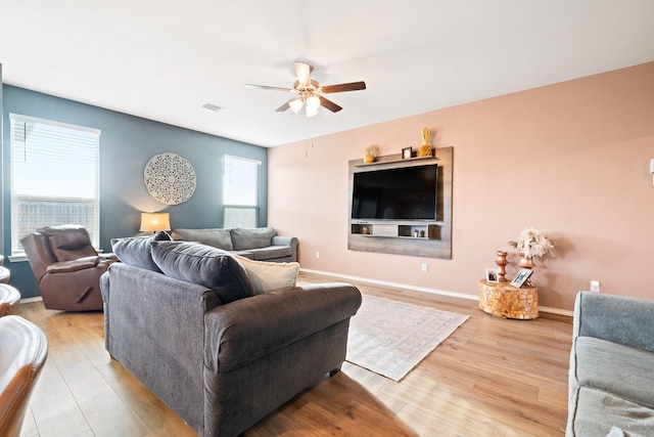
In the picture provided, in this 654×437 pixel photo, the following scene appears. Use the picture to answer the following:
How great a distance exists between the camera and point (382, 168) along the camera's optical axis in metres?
4.80

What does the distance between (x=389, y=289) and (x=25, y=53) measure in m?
4.99

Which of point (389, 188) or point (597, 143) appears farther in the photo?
point (389, 188)

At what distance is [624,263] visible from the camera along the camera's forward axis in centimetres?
307

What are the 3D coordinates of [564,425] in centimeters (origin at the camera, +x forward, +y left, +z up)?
(159, -128, -111)

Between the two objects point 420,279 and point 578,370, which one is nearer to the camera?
point 578,370

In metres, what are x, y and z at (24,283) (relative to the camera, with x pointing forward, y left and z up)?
(3.63, 3.74, -0.81)

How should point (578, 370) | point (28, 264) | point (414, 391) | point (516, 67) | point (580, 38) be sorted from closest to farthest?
point (578, 370) < point (414, 391) < point (580, 38) < point (516, 67) < point (28, 264)

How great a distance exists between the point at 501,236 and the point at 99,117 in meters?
5.74

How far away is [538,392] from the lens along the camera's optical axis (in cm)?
191

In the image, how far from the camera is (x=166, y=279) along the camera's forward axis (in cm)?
165

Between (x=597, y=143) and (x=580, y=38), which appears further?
(x=597, y=143)

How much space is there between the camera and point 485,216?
390 cm

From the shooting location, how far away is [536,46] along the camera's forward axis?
267 centimetres

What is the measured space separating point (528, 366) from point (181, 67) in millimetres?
4167

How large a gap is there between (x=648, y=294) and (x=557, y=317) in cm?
82

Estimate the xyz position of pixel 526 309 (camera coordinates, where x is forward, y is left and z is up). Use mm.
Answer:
(3219, -2182, -993)

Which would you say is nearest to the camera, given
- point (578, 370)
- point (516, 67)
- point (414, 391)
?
point (578, 370)

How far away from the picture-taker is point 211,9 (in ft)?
7.30

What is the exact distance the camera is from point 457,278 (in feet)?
13.5

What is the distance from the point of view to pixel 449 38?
2559mm

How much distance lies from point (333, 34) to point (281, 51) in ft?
1.79

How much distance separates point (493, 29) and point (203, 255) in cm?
281
